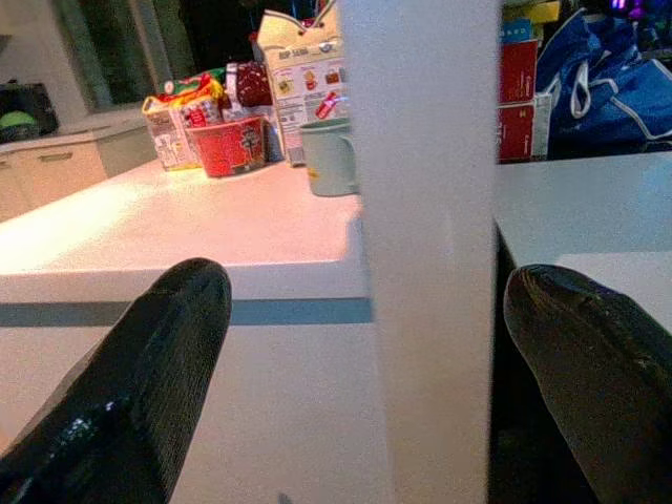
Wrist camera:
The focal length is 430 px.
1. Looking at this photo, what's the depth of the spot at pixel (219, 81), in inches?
33.5 in.
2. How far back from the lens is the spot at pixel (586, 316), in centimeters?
7.2 cm.
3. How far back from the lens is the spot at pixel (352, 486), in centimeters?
49.6 cm.
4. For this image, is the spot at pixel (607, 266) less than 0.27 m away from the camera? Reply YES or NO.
NO.
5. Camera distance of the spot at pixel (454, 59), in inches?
9.9 in.
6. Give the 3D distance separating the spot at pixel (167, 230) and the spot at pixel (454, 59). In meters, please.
0.366 m.
